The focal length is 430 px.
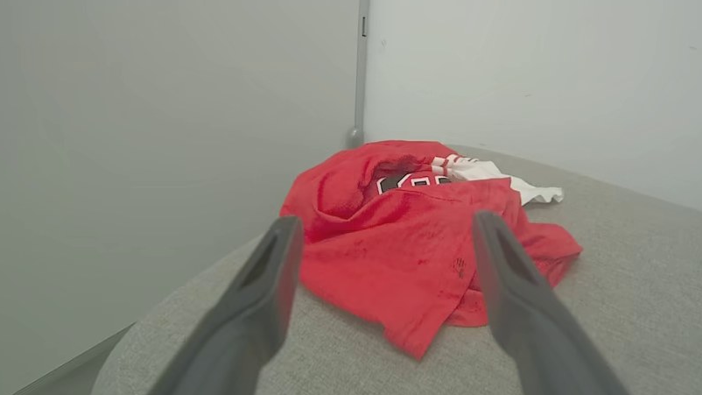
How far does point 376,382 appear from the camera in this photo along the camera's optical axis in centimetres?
26.1

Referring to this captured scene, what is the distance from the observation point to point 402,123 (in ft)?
2.903

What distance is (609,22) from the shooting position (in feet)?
1.929

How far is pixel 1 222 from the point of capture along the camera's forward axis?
1.522ft

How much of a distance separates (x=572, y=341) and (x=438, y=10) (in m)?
0.782

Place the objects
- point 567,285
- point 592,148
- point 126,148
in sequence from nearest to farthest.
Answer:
1. point 567,285
2. point 126,148
3. point 592,148

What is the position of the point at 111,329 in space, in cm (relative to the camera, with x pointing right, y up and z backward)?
(-31.4, -17.5, -60.1)

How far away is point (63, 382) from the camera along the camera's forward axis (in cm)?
56.8

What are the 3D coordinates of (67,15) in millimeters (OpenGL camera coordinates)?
(-285, 184, -458)

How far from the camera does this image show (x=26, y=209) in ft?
1.574

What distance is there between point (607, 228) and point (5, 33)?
1.952 ft

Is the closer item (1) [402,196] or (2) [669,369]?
(2) [669,369]

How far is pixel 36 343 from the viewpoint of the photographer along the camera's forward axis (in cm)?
52.5

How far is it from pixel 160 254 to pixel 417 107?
52.1 cm

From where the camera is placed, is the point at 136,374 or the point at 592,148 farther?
the point at 592,148

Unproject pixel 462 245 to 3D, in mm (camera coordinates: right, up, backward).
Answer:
(82, -36, -311)

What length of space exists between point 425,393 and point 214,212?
1.677 ft

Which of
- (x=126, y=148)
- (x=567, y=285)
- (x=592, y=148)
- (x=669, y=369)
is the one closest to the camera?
(x=669, y=369)

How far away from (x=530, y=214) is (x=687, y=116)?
0.379 meters

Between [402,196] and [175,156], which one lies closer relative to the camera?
[402,196]

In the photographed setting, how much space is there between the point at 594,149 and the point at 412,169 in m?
0.449

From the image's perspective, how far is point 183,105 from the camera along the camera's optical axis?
0.593 meters

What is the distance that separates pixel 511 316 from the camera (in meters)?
0.074
